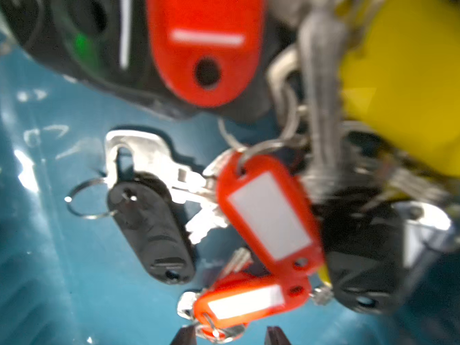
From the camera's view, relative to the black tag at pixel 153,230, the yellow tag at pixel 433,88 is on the right.
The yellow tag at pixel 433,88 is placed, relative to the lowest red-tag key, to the right in this shot.
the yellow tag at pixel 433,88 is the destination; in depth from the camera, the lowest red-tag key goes closer
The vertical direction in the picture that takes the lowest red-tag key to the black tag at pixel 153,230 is up.
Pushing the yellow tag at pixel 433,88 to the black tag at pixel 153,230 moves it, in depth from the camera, farther
